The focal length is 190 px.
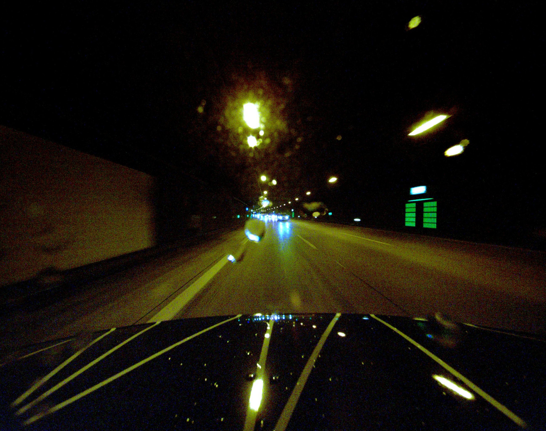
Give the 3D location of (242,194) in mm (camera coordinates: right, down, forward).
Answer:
(-5423, -3988, 33346)

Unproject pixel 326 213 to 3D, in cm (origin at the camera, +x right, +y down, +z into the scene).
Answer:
(993, -71, 3658)

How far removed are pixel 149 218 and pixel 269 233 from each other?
9.86m

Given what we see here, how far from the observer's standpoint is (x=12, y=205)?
4.02 meters

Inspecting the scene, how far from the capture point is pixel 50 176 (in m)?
4.70

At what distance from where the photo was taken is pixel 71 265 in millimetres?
5181

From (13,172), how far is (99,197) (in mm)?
2000

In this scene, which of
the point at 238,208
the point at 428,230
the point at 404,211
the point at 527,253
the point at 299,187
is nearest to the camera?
the point at 527,253

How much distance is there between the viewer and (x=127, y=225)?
718 centimetres

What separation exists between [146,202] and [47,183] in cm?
368

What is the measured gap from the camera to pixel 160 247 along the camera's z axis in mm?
9302

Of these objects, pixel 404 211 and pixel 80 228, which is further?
pixel 404 211

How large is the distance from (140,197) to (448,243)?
13703 mm

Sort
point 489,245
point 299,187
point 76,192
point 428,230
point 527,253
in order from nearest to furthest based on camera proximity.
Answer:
point 76,192 → point 527,253 → point 489,245 → point 428,230 → point 299,187

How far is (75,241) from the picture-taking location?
5.30 metres

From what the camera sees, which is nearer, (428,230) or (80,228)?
(80,228)

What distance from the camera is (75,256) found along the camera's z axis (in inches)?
209

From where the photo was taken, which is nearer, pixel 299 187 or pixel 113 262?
pixel 113 262

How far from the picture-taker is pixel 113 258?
6562mm

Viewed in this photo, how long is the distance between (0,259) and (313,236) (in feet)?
41.9

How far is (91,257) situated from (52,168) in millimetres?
2635

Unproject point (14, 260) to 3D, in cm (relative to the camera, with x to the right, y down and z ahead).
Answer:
(-548, 91, 405)

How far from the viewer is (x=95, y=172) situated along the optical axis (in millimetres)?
5880
